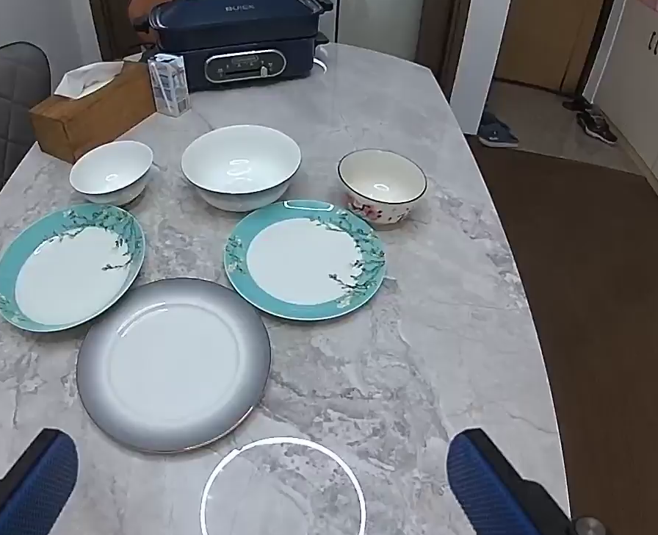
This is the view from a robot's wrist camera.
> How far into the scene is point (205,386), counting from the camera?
I'd say 42.5 centimeters.
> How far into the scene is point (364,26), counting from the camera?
I'd say 195.7 centimeters.
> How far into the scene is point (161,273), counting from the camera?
I'd say 52.8 centimeters.
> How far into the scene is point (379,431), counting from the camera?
I'd say 42.3 centimeters.
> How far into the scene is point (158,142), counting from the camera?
I'd say 70.7 centimeters.
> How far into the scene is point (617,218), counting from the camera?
I'd say 206.1 centimeters.
